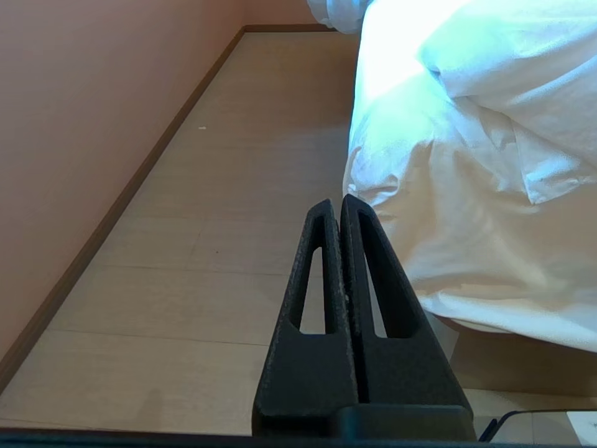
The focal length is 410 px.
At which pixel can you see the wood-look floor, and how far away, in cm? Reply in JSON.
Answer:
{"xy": [227, 186], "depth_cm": 120.2}

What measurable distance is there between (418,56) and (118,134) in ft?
2.969

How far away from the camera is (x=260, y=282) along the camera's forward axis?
955mm

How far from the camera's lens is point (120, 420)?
74.5cm

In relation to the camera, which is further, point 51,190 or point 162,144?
point 162,144

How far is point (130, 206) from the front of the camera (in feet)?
3.790

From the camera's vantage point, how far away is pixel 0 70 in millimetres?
747

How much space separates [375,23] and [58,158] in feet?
2.375

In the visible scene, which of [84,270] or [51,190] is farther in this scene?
[84,270]

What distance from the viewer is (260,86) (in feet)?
5.421

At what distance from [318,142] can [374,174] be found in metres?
0.940

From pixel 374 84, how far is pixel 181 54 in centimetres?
119.4

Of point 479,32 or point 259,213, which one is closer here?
point 479,32

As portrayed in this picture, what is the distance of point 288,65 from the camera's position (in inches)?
70.62

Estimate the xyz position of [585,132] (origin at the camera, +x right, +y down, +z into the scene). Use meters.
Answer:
(0.268, -0.086, 0.373)

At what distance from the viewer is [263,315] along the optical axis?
0.888 m

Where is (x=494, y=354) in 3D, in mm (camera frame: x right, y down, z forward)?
(369, 246, 750)

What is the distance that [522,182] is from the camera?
16.29 inches
